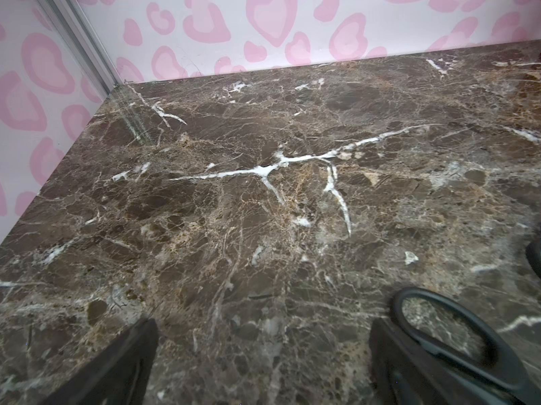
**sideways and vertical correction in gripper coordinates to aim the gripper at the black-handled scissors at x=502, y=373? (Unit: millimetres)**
It's 128 mm to the right and 43 mm down.

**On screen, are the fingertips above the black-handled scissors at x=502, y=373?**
Yes.

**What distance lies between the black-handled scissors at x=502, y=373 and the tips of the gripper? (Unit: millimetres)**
135 mm away.

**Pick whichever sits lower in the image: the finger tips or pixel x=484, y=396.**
In the image, pixel x=484, y=396 appears lower than the finger tips.

